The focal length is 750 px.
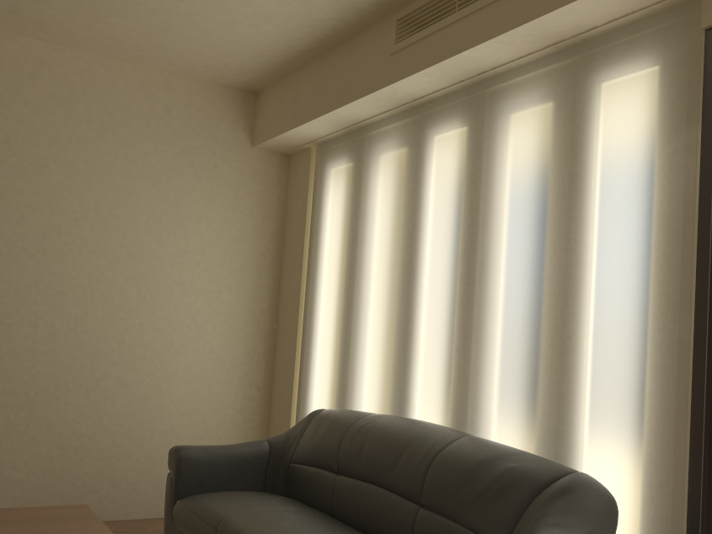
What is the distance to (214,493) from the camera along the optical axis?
3.77 metres

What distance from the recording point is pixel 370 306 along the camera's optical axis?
433cm

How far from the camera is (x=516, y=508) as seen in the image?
267 cm

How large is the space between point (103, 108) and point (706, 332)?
12.6 ft

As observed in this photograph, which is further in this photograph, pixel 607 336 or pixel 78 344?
pixel 78 344

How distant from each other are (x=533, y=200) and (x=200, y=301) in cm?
265

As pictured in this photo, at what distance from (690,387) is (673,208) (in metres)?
0.63

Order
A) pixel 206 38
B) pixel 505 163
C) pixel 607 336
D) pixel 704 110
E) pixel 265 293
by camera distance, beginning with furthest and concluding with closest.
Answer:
1. pixel 265 293
2. pixel 206 38
3. pixel 505 163
4. pixel 607 336
5. pixel 704 110

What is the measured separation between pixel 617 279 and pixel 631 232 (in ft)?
0.61

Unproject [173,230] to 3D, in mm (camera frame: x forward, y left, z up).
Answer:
(5046, 1243, 249)

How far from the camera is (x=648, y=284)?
2760 mm

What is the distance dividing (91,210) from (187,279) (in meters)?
0.78

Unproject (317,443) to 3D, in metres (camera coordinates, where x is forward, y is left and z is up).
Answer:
(3.85, 0.20, -0.91)

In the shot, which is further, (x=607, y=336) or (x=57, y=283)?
(x=57, y=283)

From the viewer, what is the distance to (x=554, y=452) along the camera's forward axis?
9.98 feet

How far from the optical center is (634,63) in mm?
2928

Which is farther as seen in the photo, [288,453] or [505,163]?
[288,453]

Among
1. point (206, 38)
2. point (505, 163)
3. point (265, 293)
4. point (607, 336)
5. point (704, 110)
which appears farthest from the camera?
point (265, 293)

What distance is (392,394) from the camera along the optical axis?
13.3 ft

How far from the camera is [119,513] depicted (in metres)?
4.77

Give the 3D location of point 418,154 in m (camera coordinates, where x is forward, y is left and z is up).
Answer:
(4.09, -0.34, 0.61)

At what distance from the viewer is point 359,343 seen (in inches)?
173

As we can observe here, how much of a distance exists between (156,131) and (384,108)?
1.68 metres
